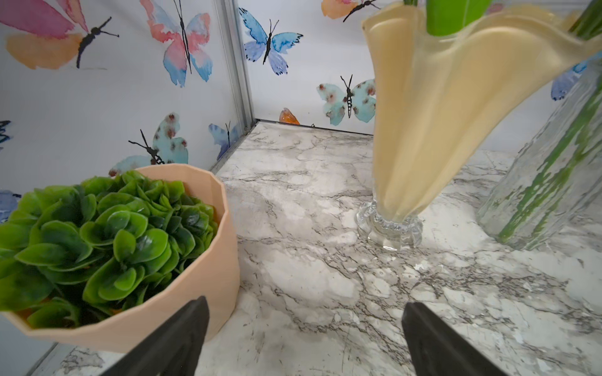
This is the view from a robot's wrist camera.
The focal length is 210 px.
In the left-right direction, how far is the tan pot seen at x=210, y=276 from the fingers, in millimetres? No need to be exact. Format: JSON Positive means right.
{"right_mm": -66}
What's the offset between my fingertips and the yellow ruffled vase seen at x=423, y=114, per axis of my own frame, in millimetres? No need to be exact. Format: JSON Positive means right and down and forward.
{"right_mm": 87, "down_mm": -66, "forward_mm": 97}
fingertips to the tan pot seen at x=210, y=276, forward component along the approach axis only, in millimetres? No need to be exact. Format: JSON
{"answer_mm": 46}
